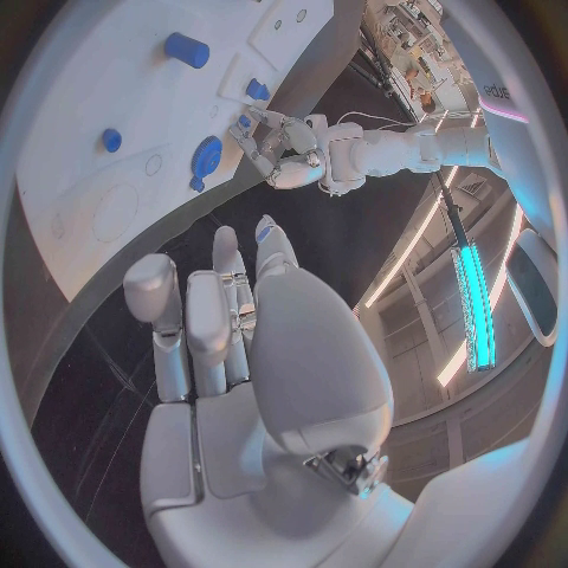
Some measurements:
**Now find how far pixel (175, 140) is from pixel (365, 281).
a: 1383mm
b: 805mm**
a: 1383mm

**What distance is pixel (217, 188) from the camera at?
a: 526mm
b: 354mm
c: 238mm**
b: 354mm

**Tell me the distance between the camera and pixel (175, 140).
a: 140mm
b: 73mm
c: 38mm
d: 20mm**
a: 140mm

